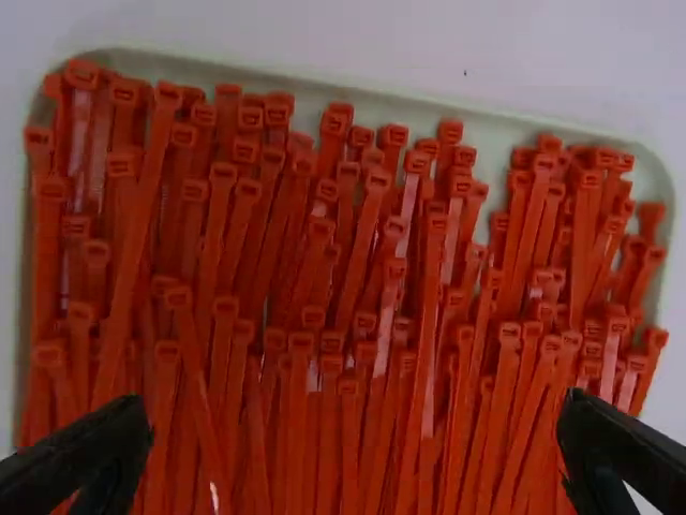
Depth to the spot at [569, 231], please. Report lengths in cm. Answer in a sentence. In camera coordinates, the spot at [569, 231] has a depth of 18.1 cm.
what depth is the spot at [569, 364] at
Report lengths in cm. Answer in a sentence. The spot at [569, 364] lies at roughly 18.1 cm from the camera.
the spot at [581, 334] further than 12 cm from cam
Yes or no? Yes
